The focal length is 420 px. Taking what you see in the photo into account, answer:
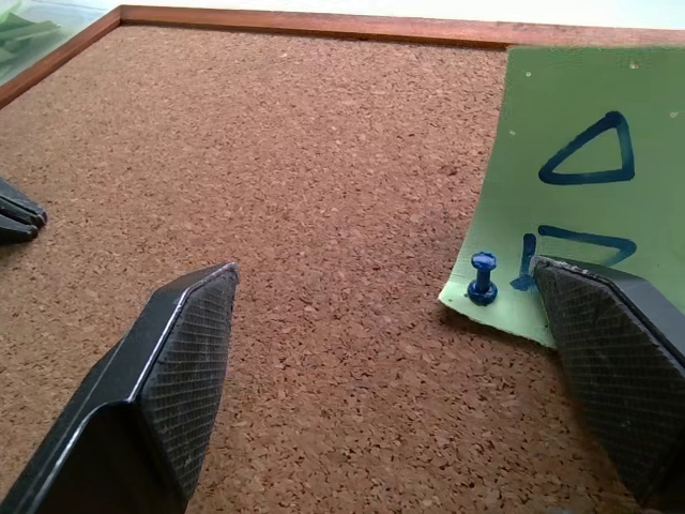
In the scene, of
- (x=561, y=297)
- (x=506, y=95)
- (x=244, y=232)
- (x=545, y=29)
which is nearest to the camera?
(x=561, y=297)

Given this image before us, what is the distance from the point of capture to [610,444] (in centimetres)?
7.4

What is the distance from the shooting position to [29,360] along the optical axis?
0.400ft

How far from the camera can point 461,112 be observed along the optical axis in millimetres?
153

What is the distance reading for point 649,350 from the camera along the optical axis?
0.208 feet

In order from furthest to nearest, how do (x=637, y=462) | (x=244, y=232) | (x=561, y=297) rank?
(x=244, y=232) → (x=561, y=297) → (x=637, y=462)

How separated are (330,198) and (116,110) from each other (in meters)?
0.13

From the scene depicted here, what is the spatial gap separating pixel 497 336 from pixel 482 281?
0.045ft

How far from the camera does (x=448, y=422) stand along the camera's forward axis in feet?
0.30

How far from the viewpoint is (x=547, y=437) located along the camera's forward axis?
0.09m

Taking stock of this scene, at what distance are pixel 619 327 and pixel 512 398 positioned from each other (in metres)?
0.03

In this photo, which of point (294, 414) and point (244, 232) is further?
point (244, 232)

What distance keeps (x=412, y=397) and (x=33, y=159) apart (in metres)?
0.20

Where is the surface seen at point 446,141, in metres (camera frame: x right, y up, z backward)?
(0.038, 0.040, -0.146)

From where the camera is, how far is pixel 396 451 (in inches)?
3.53

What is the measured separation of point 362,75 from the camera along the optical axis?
0.18 meters

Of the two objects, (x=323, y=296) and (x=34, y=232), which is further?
(x=34, y=232)

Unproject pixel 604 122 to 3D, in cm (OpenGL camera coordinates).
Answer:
(6.5, 3.2, -10.0)

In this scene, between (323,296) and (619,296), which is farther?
(323,296)

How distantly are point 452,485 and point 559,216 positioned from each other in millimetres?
71

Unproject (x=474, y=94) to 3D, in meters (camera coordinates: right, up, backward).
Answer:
(0.052, 0.061, -0.159)

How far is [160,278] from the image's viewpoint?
13.2 centimetres
